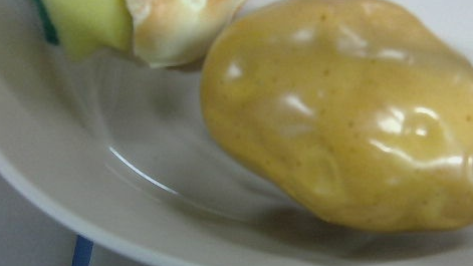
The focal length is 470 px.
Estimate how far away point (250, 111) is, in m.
0.144
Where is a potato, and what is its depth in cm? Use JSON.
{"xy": [330, 91], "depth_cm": 13.6}
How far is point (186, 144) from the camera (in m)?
0.182
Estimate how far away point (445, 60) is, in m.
0.145
